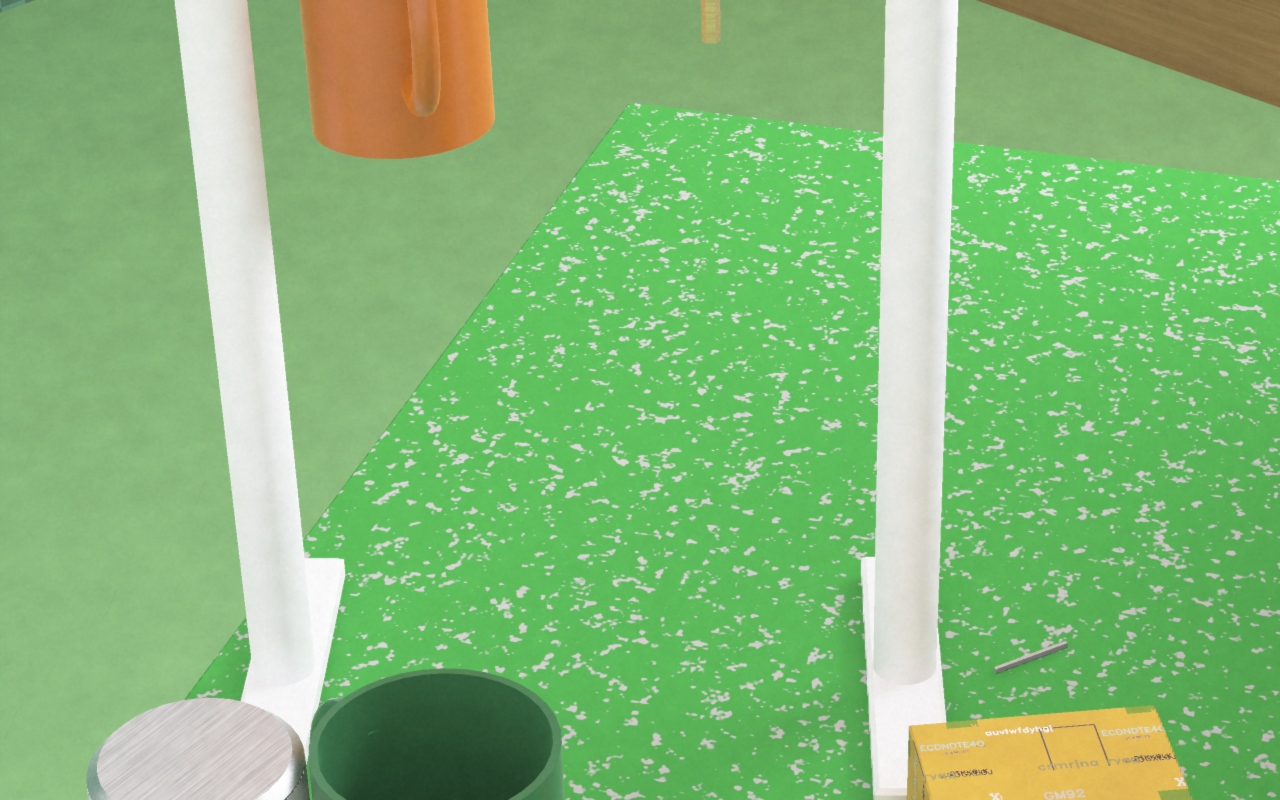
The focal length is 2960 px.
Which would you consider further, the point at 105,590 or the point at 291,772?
the point at 105,590

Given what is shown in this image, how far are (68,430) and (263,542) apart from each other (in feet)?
6.379

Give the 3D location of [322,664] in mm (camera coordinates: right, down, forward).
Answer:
(-130, 109, 1217)

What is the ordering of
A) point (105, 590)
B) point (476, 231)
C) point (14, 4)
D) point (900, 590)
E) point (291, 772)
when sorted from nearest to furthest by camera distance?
point (291, 772) < point (900, 590) < point (105, 590) < point (476, 231) < point (14, 4)

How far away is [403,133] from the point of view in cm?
107.5

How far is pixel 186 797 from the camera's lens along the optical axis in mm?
986

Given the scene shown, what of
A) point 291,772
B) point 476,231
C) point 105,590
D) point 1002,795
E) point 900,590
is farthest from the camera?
point 476,231

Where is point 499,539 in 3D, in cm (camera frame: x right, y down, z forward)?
(-6.2, 6.2, 130.9)

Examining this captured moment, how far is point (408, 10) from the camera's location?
1020mm

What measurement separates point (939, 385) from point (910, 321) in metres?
0.033

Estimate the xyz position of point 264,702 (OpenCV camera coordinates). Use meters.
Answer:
(-0.151, 0.122, 1.192)

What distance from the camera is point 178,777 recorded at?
3.266 feet

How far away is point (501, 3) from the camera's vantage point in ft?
12.974

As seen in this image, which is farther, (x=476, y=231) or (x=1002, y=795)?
(x=476, y=231)

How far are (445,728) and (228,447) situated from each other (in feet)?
0.548

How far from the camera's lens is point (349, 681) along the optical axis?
1.222 meters

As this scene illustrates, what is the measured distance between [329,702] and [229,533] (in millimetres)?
1857

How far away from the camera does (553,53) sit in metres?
3.815

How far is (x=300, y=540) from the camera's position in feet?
3.859

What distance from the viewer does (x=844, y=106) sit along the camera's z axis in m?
3.661

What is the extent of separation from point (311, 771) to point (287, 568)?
7.62 inches

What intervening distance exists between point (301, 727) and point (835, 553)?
256 millimetres
